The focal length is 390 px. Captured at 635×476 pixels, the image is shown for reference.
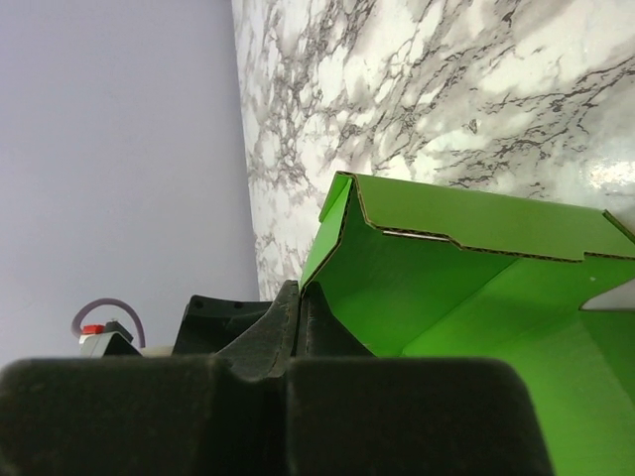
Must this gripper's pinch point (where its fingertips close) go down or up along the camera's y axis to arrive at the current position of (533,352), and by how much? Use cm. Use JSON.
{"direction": "down", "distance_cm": 2.3}

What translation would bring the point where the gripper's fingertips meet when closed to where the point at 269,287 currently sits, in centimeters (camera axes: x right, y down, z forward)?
(-7.9, 5.9, 50.3)

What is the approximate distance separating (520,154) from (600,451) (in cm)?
10.6

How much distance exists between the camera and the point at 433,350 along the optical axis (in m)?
0.185

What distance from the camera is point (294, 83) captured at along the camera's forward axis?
0.416 m

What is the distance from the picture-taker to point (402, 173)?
0.233 m

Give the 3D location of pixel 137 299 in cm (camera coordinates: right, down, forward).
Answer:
(-33.6, 11.0, 71.2)

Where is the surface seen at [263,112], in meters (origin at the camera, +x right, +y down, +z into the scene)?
(-0.083, -0.187, 0.571)

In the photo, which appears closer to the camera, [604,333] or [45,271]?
[604,333]

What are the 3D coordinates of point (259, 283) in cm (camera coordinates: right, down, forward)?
(-11.6, 8.3, 74.8)

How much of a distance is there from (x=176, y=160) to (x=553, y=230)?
72.8cm

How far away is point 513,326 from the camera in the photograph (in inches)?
5.99

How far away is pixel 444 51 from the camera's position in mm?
187

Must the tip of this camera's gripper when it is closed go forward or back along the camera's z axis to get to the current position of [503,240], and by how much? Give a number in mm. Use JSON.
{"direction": "back", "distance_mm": 46}

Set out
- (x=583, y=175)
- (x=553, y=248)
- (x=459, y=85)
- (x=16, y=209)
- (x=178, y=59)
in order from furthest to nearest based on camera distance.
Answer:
(x=178, y=59), (x=16, y=209), (x=459, y=85), (x=583, y=175), (x=553, y=248)

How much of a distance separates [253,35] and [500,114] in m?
0.531

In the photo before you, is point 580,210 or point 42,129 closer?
point 580,210

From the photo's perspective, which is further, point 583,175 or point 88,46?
point 88,46

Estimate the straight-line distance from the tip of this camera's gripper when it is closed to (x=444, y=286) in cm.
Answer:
5.6

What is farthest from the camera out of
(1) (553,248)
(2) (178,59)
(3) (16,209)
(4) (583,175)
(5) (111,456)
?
(2) (178,59)

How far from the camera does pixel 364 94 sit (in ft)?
0.878

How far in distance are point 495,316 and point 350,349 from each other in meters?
0.096

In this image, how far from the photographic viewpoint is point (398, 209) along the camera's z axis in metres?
0.105

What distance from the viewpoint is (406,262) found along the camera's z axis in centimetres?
14.2

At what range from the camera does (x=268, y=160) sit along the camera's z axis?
0.565 meters

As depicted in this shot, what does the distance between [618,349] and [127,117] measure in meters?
0.784

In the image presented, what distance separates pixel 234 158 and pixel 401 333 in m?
0.656
